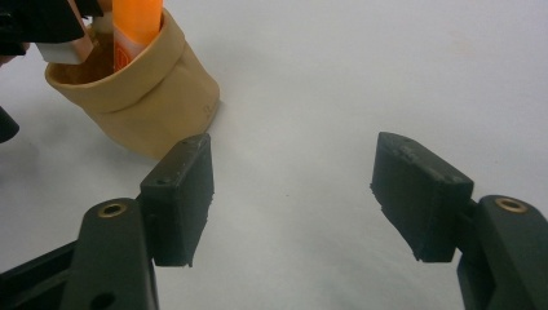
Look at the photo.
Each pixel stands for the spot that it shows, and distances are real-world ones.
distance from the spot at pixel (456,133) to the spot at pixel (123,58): 201 millimeters
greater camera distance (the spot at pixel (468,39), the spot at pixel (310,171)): the spot at pixel (468,39)
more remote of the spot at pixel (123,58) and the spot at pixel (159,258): the spot at pixel (123,58)
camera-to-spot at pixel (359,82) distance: 210 millimeters
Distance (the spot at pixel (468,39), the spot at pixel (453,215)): 201 millimeters
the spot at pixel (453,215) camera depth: 72 millimeters
